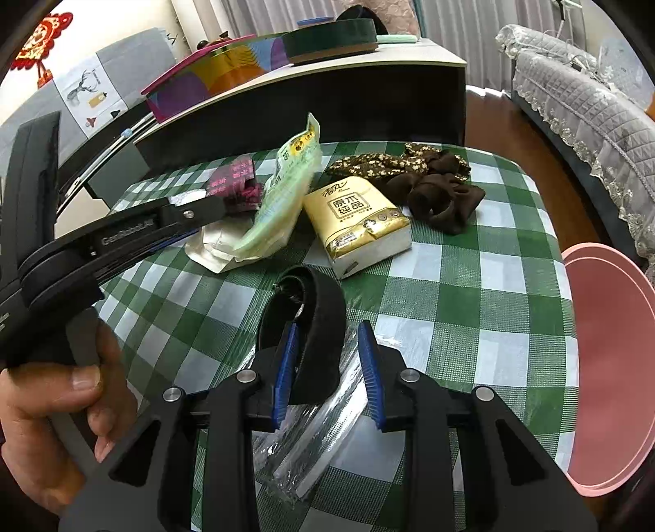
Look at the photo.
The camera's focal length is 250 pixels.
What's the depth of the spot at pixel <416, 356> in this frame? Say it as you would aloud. Twelve centimetres
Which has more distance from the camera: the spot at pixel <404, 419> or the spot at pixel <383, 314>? The spot at pixel <383, 314>
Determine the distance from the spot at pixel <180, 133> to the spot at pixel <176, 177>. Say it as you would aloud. Eight centimetres
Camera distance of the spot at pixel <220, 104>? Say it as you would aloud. Twenty-seven centimetres
